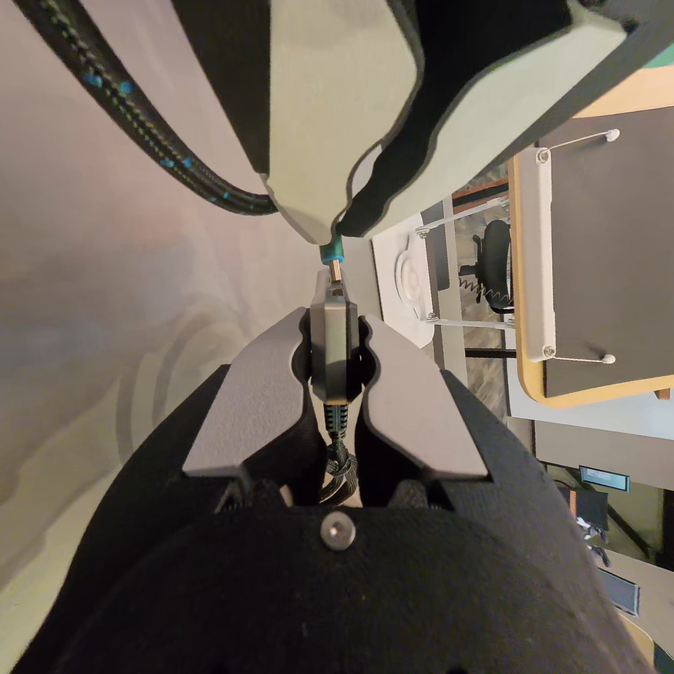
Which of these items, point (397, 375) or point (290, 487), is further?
point (290, 487)

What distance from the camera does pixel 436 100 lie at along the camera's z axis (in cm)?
6.3

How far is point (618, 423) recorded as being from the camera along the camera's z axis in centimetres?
369.3

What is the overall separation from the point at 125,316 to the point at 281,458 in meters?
0.152

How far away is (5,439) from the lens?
128 millimetres

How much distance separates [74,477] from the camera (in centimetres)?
14.6

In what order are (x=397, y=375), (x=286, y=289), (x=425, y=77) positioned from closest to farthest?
(x=425, y=77), (x=397, y=375), (x=286, y=289)

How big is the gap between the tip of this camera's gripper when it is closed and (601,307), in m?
0.335

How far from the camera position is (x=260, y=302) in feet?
0.770

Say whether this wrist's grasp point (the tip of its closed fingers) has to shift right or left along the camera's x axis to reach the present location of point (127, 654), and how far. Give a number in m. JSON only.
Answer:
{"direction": "left", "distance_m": 0.028}

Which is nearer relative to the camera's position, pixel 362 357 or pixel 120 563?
pixel 120 563

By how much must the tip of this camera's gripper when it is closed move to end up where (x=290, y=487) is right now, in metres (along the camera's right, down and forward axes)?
(-0.023, 0.085, -0.004)

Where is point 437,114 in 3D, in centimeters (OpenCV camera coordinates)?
(2.3, -5.0, 6.4)

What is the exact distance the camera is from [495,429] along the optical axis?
0.239 feet

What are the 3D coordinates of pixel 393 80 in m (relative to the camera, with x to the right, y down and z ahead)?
(0.010, -0.047, 0.052)

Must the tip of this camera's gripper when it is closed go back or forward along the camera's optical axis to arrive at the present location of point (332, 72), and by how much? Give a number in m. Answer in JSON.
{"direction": "back", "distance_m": 0.094}

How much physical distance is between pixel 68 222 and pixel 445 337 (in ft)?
1.818

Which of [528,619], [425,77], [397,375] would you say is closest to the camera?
[528,619]

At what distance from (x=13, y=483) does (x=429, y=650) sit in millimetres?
187

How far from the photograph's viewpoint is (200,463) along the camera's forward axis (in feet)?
0.208

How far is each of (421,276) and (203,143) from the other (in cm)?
35.9

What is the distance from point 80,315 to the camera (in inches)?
5.87

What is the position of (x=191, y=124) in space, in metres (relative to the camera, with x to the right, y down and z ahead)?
(-0.100, -0.146, 0.195)

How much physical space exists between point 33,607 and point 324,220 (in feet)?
0.725

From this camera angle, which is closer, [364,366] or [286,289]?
[364,366]

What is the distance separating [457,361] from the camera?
2.032ft

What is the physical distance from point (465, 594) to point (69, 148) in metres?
0.234
